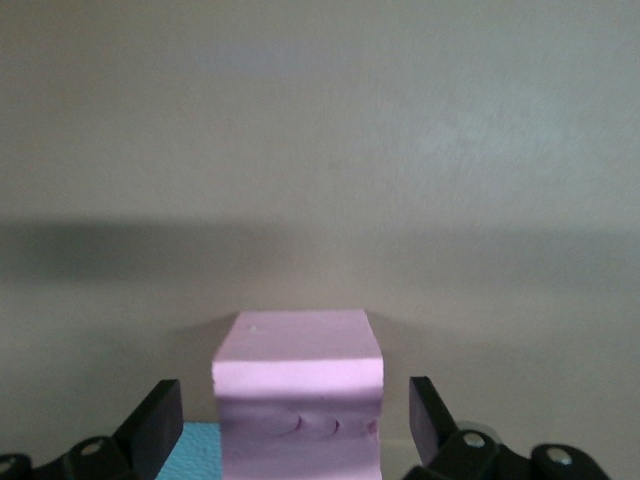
How far do I shift left or right to line up with the light blue block at (195, 451) in centimetres?
Answer: left by 5.6
I need the approach-axis distance from the fingertips to the light blue block at (195, 451). I need it in centimetres. Leave out the unit.
Answer: 3.3
